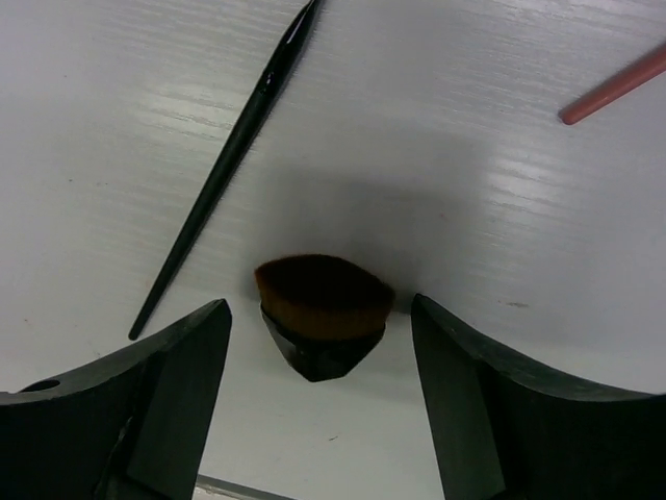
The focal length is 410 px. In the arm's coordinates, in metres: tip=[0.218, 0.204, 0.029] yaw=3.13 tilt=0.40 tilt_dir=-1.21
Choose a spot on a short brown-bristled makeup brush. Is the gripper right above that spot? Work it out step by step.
Short brown-bristled makeup brush: pixel (324, 313)
Going straight down, the gripper lands at: (320, 306)
Offset right in the image ≈ 0.003 m
Offset up in the image ≈ 0.006 m
Image right, in the arm's axes = (cos(yaw), sin(yaw)) = (cos(3.13), sin(3.13)) = (-1.000, 0.012)
Image up, in the arm's axes = (-sin(yaw), cos(yaw)) = (-0.012, -1.000)
Move = offset right * image right + offset up * image up = 0.003 * (-1.000, 0.012) + 0.006 * (-0.012, -1.000) = (-0.003, -0.006) m
New position = tip + move = (0.218, 0.204) + (-0.003, -0.006) = (0.215, 0.198) m
Length of the move = sqrt((-0.003)^2 + (-0.006)^2) = 0.007 m
Lined up (within 0.02 m)? 0.007 < 0.02, so yes
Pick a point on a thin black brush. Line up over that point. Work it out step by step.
Thin black brush: pixel (225, 167)
Going straight down, the gripper lands at: (320, 306)
Offset right in the image ≈ -0.030 m
Offset up in the image ≈ 0.050 m
Image right, in the arm's axes = (cos(yaw), sin(yaw)) = (cos(3.13), sin(3.13)) = (-1.000, 0.012)
Image up, in the arm's axes = (-sin(yaw), cos(yaw)) = (-0.012, -1.000)
Move = offset right * image right + offset up * image up = -0.030 * (-1.000, 0.012) + 0.050 * (-0.012, -1.000) = (0.029, -0.050) m
New position = tip + move = (0.218, 0.204) + (0.029, -0.050) = (0.247, 0.154) m
Length of the move = sqrt(0.029^2 + (-0.050)^2) = 0.058 m
Lined up to begin with (within 0.02 m)? 0.058 >= 0.02, so no
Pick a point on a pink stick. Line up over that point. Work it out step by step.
Pink stick: pixel (613, 89)
Going straight down, the gripper lands at: (320, 306)
Offset right in the image ≈ 0.078 m
Offset up in the image ≈ 0.074 m
Image right, in the arm's axes = (cos(yaw), sin(yaw)) = (cos(3.13), sin(3.13)) = (-1.000, 0.012)
Image up, in the arm's axes = (-sin(yaw), cos(yaw)) = (-0.012, -1.000)
Move = offset right * image right + offset up * image up = 0.078 * (-1.000, 0.012) + 0.074 * (-0.012, -1.000) = (-0.079, -0.073) m
New position = tip + move = (0.218, 0.204) + (-0.079, -0.073) = (0.139, 0.131) m
Length of the move = sqrt((-0.079)^2 + (-0.073)^2) = 0.108 m
Lined up to begin with (within 0.02 m)? 0.108 >= 0.02, so no
